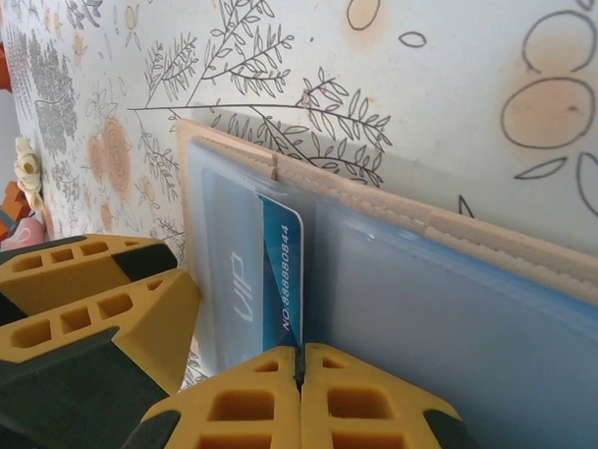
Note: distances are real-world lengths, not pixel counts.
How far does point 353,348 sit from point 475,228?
1.56 inches

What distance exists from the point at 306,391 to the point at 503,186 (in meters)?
0.050

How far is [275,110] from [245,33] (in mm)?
25

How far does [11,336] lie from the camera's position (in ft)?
0.369

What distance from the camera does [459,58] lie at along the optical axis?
0.068 m

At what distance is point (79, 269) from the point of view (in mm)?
150

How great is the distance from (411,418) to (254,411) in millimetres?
29

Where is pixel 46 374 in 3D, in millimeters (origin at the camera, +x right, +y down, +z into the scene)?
(-67, 40, 102)

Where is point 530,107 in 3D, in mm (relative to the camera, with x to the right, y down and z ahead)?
(37, -19, 61)

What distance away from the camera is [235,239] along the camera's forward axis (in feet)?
0.375

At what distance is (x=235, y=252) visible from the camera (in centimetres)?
11.6

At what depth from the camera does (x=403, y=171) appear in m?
0.081

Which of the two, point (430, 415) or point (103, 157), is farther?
point (103, 157)

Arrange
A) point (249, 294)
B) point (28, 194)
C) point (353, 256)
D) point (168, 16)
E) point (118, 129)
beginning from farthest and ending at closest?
point (28, 194) > point (118, 129) > point (168, 16) > point (249, 294) > point (353, 256)

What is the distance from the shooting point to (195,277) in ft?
0.512

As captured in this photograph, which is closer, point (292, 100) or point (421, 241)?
point (421, 241)

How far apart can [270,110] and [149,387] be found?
9.5 cm

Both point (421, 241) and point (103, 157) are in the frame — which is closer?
point (421, 241)

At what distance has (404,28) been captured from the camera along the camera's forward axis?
0.075 metres

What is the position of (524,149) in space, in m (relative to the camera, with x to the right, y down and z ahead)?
(0.037, -0.012, 0.063)

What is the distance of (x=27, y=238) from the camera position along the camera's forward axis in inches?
17.55

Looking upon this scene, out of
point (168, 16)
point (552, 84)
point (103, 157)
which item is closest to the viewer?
point (552, 84)
